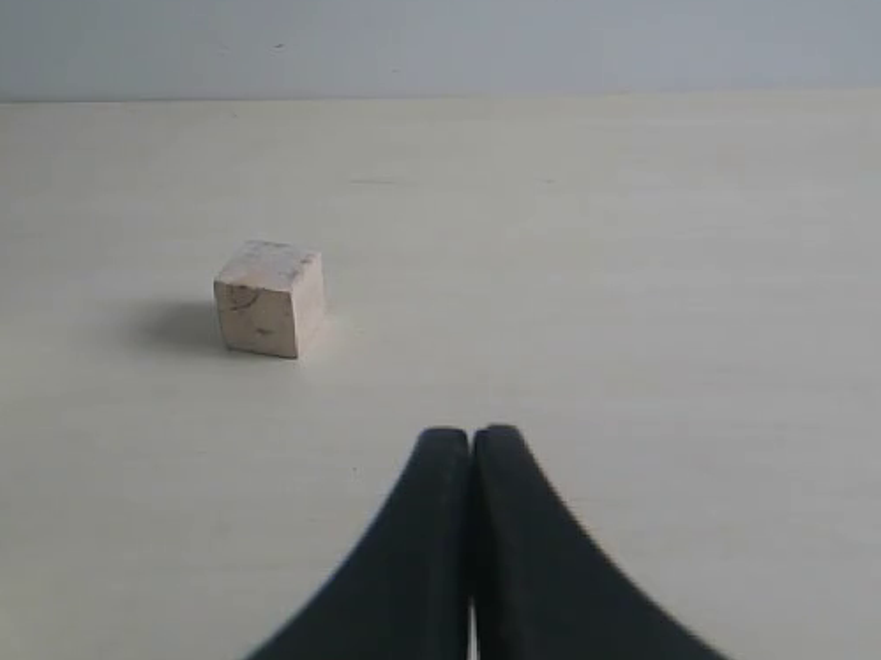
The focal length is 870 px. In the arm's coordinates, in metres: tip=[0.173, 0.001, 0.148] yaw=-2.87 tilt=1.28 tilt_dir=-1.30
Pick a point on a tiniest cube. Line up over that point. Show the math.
Tiniest cube: pixel (267, 299)
Where the gripper would land: below the picture
Offset right in the picture ≈ -0.087 m
Offset up in the picture ≈ 0.233 m
Picture right, in the arm's axes = (cos(yaw), sin(yaw)) = (cos(-2.87), sin(-2.87)) = (-0.963, -0.268)
Picture up, in the arm's axes = (-sin(yaw), cos(yaw)) = (0.268, -0.963)
Move = offset right * picture right + offset up * picture up = -0.087 * (-0.963, -0.268) + 0.233 * (0.268, -0.963) = (0.146, -0.201) m
Target = tip + move = (0.173, 0.001) + (0.146, -0.201) = (0.319, -0.200) m
Distance to move = sqrt(0.146^2 + (-0.201)^2) = 0.248 m
Lined up before the move (within 0.02 m)? 0.248 >= 0.02, so no
